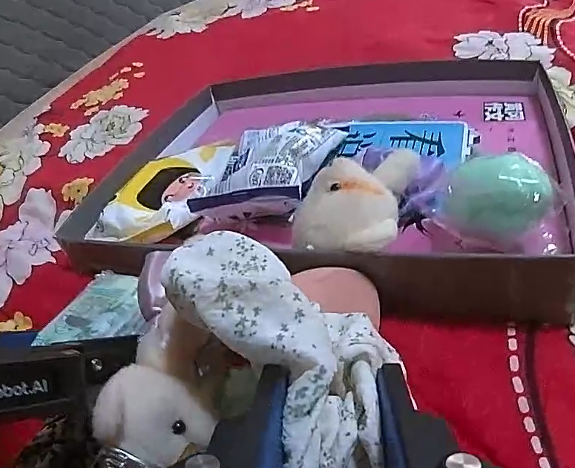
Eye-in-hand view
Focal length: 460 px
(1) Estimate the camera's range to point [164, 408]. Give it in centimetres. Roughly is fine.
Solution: 14 centimetres
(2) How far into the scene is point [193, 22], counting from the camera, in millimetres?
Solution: 694 millimetres
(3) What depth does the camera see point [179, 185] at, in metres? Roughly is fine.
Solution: 0.30 metres
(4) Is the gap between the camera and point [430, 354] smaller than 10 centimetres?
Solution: No
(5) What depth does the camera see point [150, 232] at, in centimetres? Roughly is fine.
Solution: 26 centimetres
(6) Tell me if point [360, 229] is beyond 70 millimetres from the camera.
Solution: Yes
